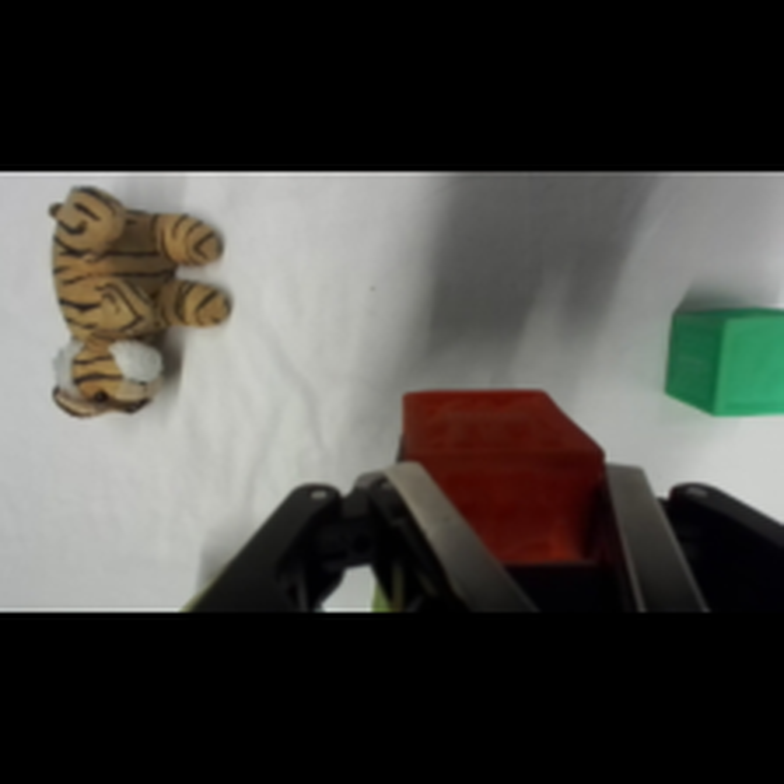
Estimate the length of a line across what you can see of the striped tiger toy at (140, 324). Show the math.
Physical size: about 12.1 cm
Edges: (139, 210), (142, 406)
Size in pixels = sqrt((142 - 139)^2 + (406 - 210)^2) = 196 px
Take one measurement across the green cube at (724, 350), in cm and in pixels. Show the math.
Physical size: about 5.7 cm
Edges: (724, 313), (724, 414)
Size in pixels = 414 - 313 = 101 px
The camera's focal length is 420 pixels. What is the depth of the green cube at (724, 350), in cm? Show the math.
Distance from the camera = focal length * physical size / size in pixels = 420 * 5.7 / 101 = 23.7 cm
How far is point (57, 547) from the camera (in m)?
0.35
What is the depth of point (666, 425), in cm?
29.6
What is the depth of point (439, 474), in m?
0.12
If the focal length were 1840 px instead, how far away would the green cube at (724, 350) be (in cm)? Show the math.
Distance from the camera = focal length * physical size / size in pixels = 1840 * 5.7 / 101 = 103.8 cm
